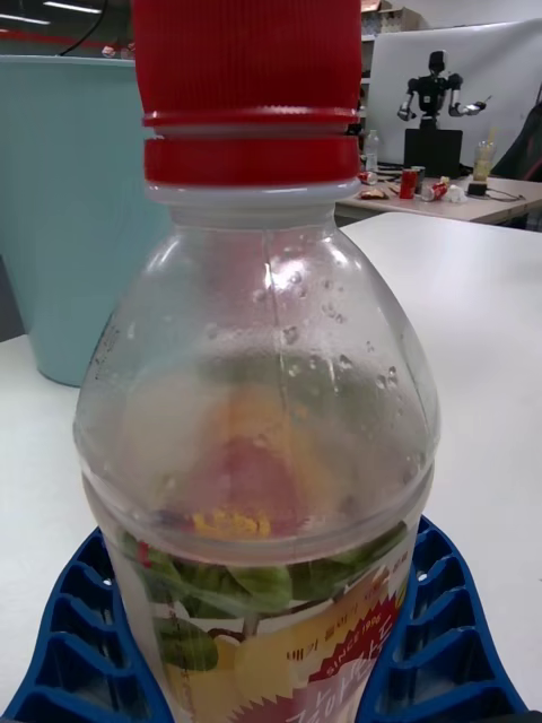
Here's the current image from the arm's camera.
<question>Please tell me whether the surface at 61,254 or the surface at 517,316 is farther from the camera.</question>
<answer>The surface at 517,316 is the farther one.</answer>
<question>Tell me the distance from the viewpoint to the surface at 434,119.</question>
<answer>Depth: 4.74m.</answer>
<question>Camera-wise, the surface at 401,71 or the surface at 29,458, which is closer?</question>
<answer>Going with the surface at 29,458.</answer>
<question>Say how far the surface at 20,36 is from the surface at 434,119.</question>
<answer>My estimate is 5.39m.</answer>
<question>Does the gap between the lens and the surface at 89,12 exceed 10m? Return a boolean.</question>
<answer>False</answer>
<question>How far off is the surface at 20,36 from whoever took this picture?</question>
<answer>Approximately 5.76m.</answer>
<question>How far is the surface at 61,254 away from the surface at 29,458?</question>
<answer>~0.14m</answer>
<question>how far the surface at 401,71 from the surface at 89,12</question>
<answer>Estimated: 4.39m.</answer>
